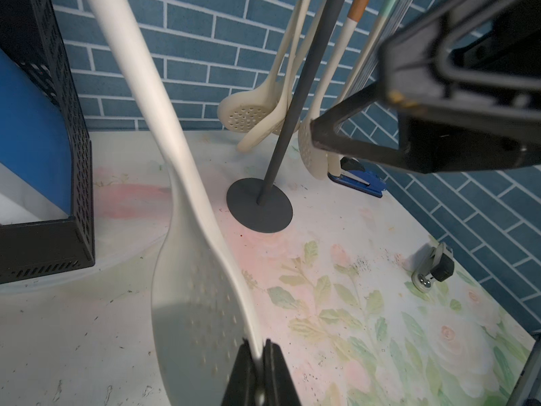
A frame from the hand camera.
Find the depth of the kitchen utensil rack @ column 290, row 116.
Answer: Roughly 34.3 cm.
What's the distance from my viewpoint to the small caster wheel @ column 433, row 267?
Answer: Roughly 46.2 cm.
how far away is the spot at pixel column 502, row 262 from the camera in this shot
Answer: Roughly 55.4 cm.
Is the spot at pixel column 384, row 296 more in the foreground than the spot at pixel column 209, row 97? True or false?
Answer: True.
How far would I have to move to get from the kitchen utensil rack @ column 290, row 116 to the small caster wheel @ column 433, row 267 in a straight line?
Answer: Roughly 39.5 cm.
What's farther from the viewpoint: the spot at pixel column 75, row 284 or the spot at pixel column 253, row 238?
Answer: The spot at pixel column 253, row 238.
